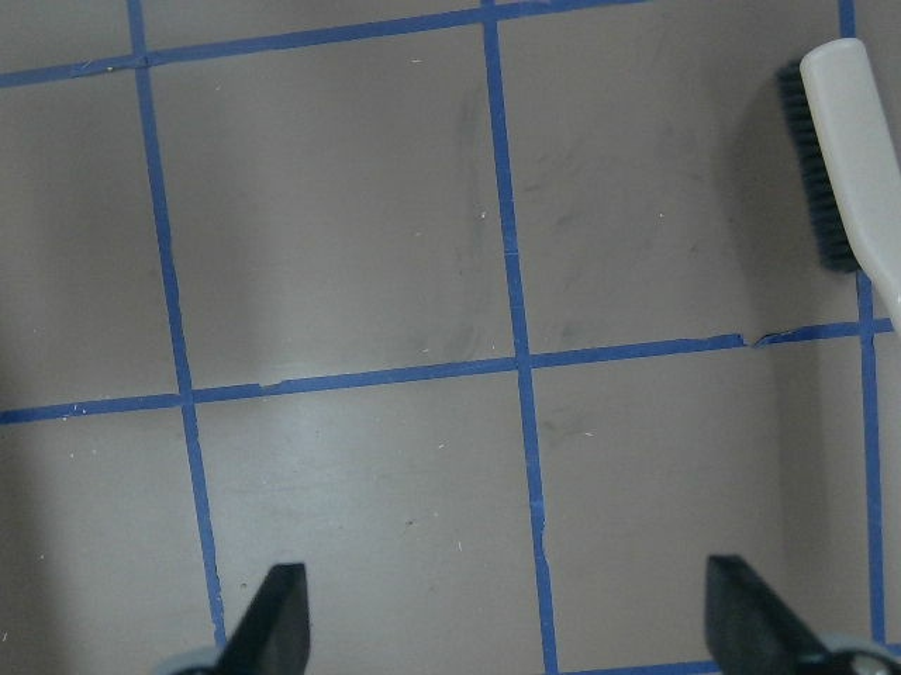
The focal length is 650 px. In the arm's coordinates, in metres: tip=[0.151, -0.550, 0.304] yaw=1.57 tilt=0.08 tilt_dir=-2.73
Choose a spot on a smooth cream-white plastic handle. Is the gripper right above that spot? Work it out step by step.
Smooth cream-white plastic handle: pixel (839, 85)
Spot straight below the gripper: (488, 407)
Error right in the picture ≈ 0.215 m
Error up in the picture ≈ 0.198 m
Picture right, in the arm's axes = (cos(yaw), sin(yaw)) = (cos(1.57), sin(1.57)) = (0.001, 1.000)
Picture up, in the arm's axes = (-sin(yaw), cos(yaw)) = (-1.000, 0.001)
Move = error right · picture right + error up · picture up = 0.215 · (0.001, 1.000) + 0.198 · (-1.000, 0.001) = (-0.198, 0.215) m
Goal = tip + move = (0.151, -0.550) + (-0.198, 0.215) = (-0.047, -0.335) m
Distance to move = √((-0.198)² + 0.215²) = 0.292 m
Lined up (within 0.02 m)? 0.292 ≥ 0.02, so no
